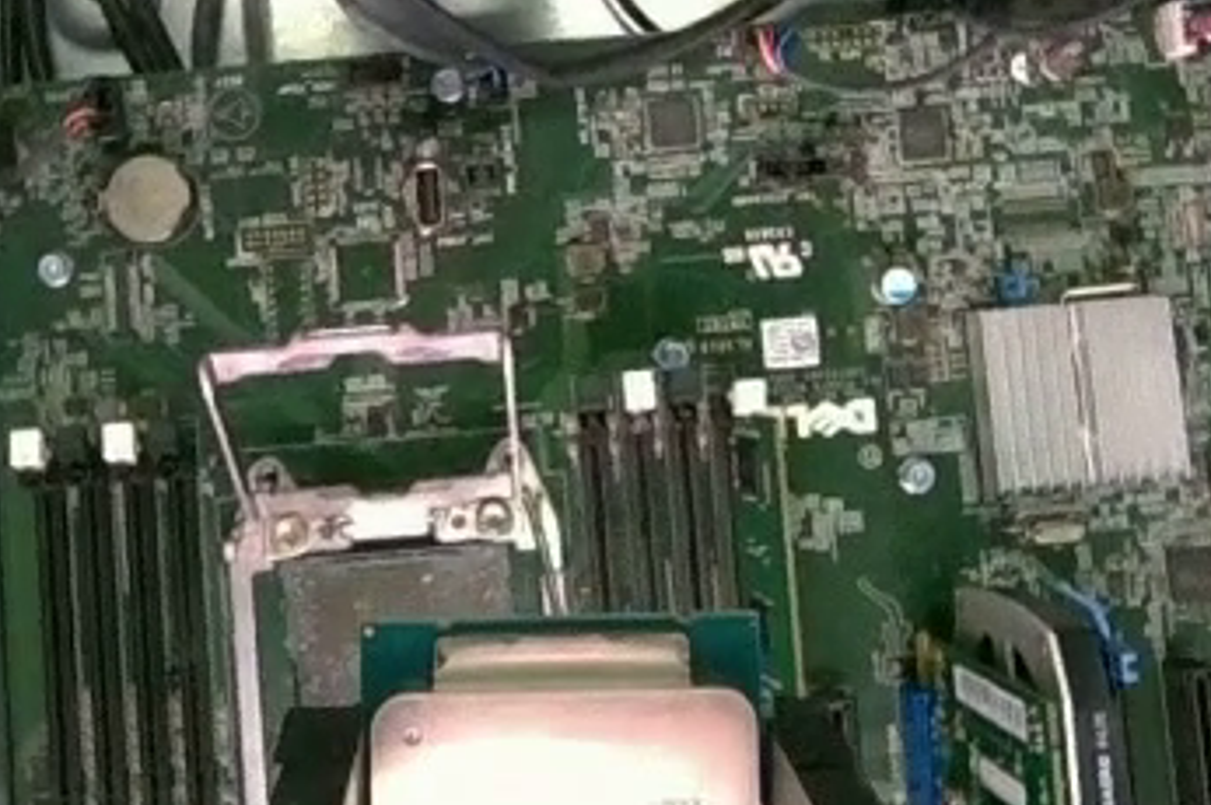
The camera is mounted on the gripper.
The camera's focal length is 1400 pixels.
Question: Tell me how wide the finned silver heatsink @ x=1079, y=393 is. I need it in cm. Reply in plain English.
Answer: A grasp on the finned silver heatsink @ x=1079, y=393 requires a jaw opening of about 4.6 centimetres.

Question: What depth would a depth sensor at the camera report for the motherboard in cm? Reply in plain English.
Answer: From the viewpoint of this photo, the motherboard is 32.0 centimetres away.

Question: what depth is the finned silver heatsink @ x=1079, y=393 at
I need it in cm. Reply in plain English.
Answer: In this image, the depth of the finned silver heatsink @ x=1079, y=393 is roughly 31.3 centimetres.

